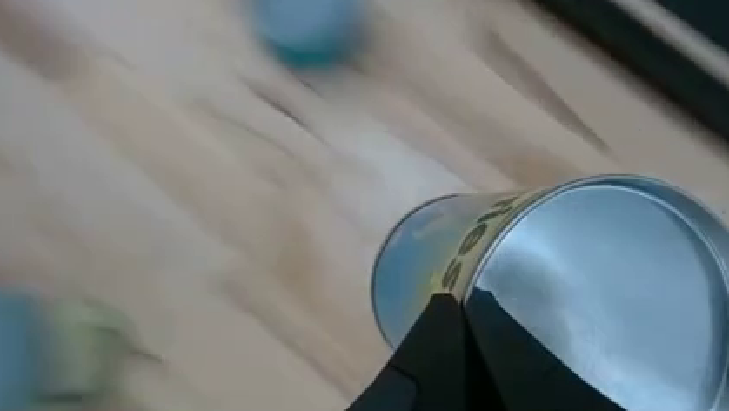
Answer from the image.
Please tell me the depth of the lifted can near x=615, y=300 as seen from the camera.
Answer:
I'd estimate 12.9 centimetres.
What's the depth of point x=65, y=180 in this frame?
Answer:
It's roughly 35.9 centimetres from the lens.
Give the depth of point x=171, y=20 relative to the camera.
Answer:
It's roughly 38.0 centimetres from the lens.
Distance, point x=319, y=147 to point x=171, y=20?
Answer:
It's about 13.5 centimetres.
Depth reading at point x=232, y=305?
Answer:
Roughly 33.0 centimetres from the viewpoint.
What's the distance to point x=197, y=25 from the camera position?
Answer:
Looks like 37.7 centimetres.
